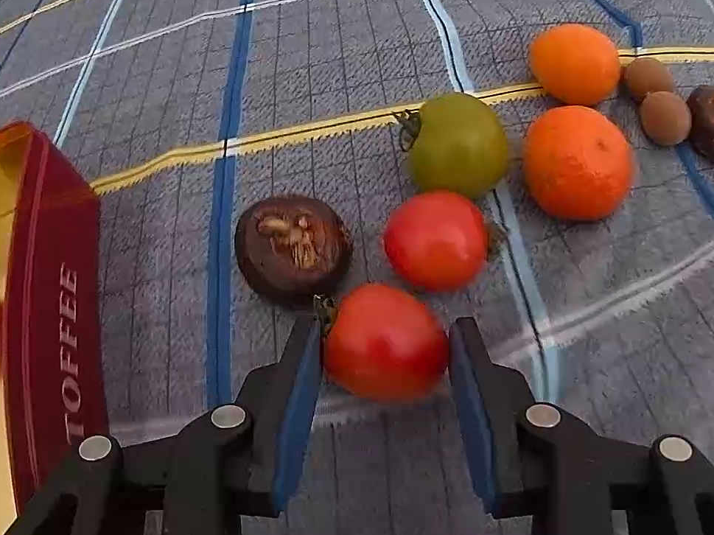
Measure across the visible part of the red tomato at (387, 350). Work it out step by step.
Real size ≈ 3.0 cm
Edge pixels: (369, 398), (409, 294)
Size in pixels = √((409 − 369)² + (398 − 294)²) = 111 px
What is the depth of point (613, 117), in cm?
18.1
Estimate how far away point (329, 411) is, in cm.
12.8
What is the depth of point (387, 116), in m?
0.186
